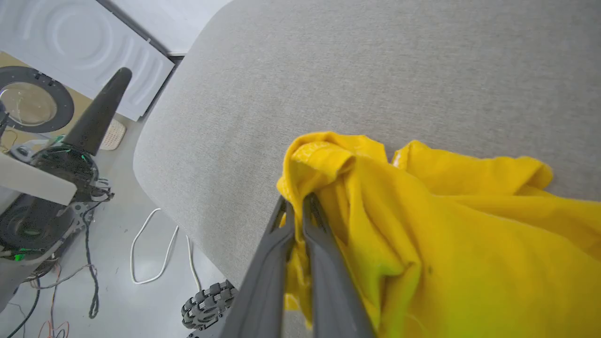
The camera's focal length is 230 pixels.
| point (223, 137) vs point (320, 96) closest | Point (320, 96) |
| depth reading for point (185, 211) | 317 mm |
| point (317, 46) distance from lens | 282 mm |
